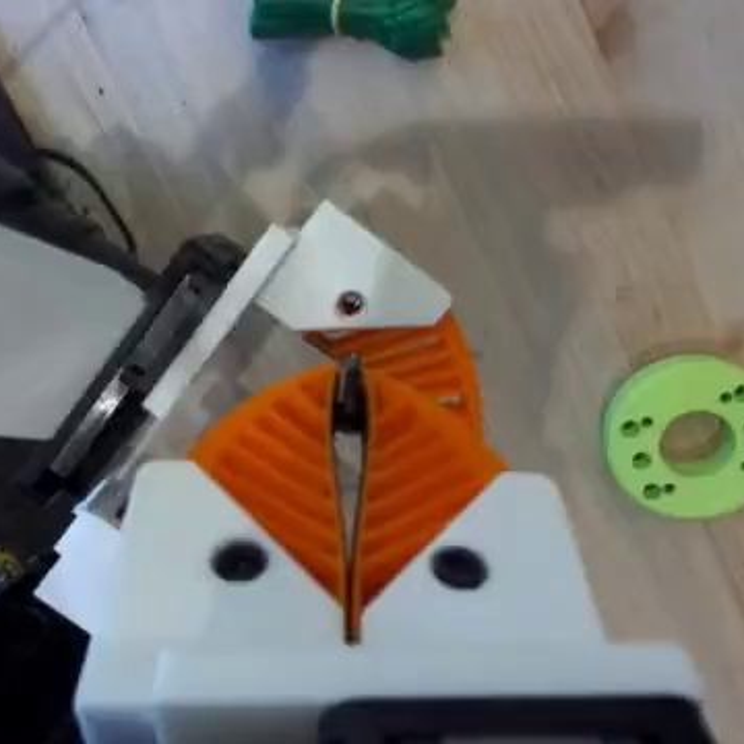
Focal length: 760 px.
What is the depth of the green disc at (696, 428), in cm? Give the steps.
Physical size ≈ 8.8 cm
Endpoints: (696, 356), (696, 517)
Size in pixels = 517 − 356 = 161 px
Distance from the camera = focal length × physical size ÷ size in pixels = 760 × 8.8 ÷ 161 = 41.5 cm
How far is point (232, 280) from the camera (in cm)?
23.2
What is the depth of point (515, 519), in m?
0.125
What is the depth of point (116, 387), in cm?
23.0
